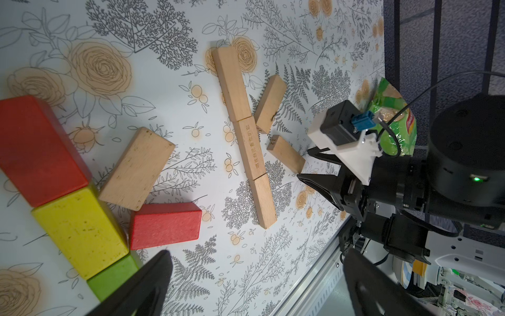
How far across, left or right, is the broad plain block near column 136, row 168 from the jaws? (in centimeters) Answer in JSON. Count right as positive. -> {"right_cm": -9.4}
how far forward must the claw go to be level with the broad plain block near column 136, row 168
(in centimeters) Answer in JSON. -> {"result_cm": 6.0}
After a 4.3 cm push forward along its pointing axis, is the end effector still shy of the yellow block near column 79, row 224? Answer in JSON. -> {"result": false}
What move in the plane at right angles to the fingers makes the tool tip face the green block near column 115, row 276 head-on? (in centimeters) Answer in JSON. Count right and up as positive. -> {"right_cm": -11.0, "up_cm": -5.3}
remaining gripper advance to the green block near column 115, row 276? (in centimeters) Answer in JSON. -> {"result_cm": 2.2}
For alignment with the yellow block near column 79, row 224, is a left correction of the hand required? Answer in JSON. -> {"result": true}
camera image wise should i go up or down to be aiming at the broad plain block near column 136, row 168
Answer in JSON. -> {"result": "up"}
